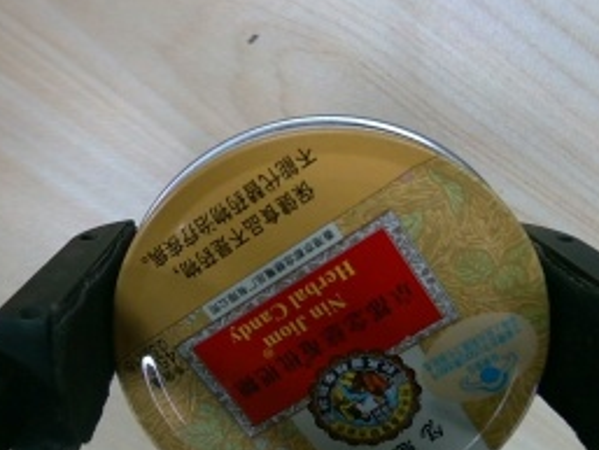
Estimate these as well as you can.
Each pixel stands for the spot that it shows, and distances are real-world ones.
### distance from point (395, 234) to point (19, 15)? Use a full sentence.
Between point (395, 234) and point (19, 15), the distance is 0.130 m.

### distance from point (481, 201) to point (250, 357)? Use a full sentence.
Between point (481, 201) and point (250, 357), the distance is 0.037 m.

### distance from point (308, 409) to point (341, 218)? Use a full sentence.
Between point (308, 409) and point (341, 218), the distance is 0.028 m.

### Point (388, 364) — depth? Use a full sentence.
The range from the camera to point (388, 364) is 0.070 m.

